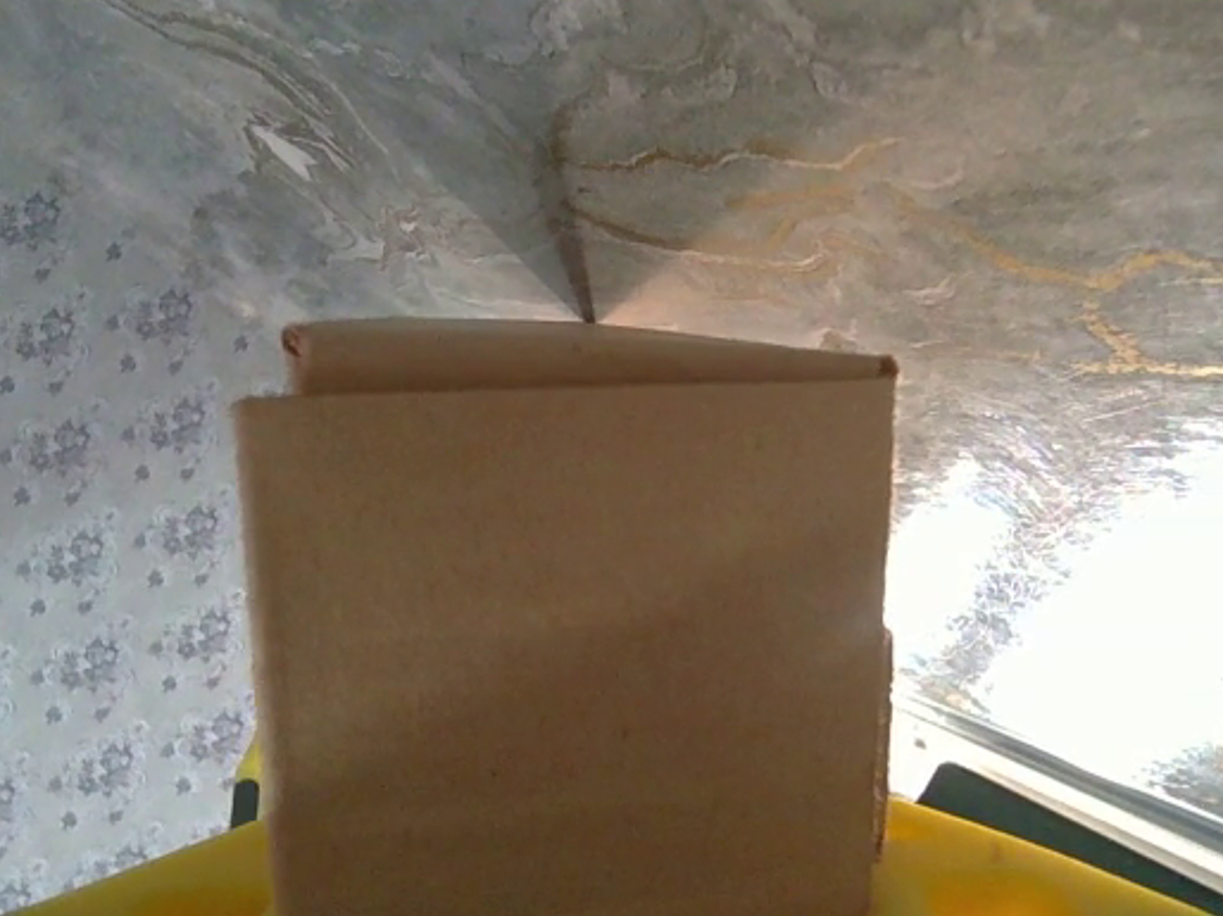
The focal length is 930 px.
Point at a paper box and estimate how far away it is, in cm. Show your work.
Position in the image: (569, 562)
Opposite edges: (258, 685), (888, 685)
Apparent span = 888 - 258 = 630 px
Actual span: about 4.1 cm
Distance from the camera = focal length * actual span / apparent span = 930 * 4.1 / 630 = 6.1 cm
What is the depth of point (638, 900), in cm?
6.3
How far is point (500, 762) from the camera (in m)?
0.06
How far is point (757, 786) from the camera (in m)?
0.06
